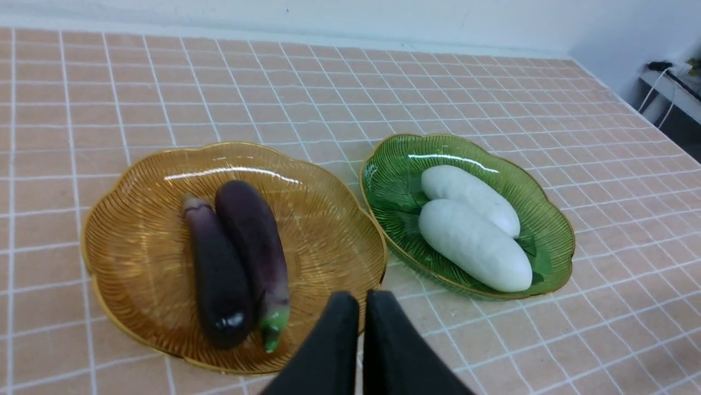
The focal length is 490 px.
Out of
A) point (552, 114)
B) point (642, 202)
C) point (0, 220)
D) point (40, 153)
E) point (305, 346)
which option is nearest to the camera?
point (305, 346)

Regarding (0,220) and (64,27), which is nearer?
(0,220)

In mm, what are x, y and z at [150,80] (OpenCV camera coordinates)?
(-248, -151, 610)

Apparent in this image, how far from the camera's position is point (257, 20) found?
759 mm

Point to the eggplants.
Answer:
(235, 258)

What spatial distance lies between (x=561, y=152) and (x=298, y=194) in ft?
1.600

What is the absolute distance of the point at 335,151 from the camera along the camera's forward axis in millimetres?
616

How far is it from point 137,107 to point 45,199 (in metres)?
0.170

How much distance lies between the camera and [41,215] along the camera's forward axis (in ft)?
1.384

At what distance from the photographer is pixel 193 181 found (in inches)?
18.52

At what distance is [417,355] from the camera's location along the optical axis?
3.38 inches

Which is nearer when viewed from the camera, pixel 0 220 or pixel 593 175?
pixel 0 220

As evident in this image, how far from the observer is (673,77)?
118.6cm

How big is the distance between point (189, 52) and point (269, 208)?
34.1 cm

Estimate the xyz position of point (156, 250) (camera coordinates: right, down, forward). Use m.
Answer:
(-0.169, 0.040, 0.428)

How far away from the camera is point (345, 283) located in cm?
46.0

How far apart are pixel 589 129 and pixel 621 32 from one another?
39.0 cm

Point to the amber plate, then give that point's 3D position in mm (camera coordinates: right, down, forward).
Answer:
[137,230], at (-186, 23, 429)

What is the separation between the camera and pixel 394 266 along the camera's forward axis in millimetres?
502
